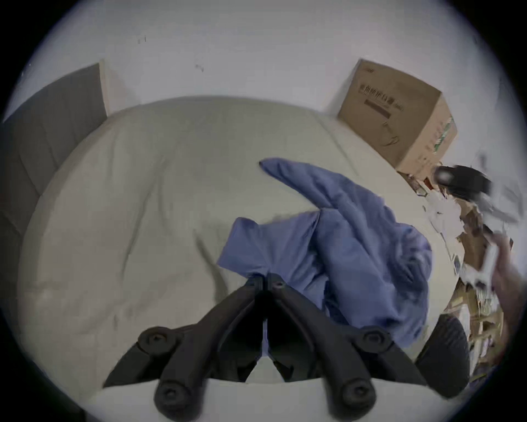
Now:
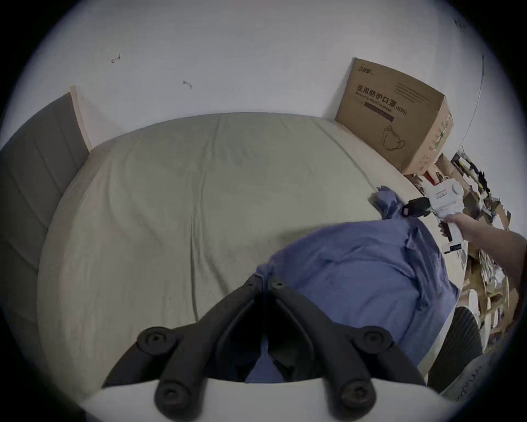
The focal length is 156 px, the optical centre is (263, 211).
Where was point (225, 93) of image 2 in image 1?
[232, 79]
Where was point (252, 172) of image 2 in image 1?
[232, 132]
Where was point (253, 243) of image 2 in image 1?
[210, 171]
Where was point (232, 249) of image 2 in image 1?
[191, 172]
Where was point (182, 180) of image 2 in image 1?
[175, 132]
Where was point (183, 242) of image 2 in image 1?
[158, 165]
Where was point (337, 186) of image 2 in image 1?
[309, 153]
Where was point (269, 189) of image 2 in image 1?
[241, 143]
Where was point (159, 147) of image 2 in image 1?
[166, 113]
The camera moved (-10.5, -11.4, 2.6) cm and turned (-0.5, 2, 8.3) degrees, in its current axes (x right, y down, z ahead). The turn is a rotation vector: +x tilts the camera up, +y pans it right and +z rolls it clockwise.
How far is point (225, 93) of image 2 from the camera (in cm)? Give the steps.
Match in image 1: (232, 79)
Lens distortion: too large to triangulate
Depth by eye ≈ 58.7 cm
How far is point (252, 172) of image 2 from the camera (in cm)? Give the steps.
Match in image 1: (232, 132)
Lens distortion: too large to triangulate
Depth by eye ≈ 36.4 cm
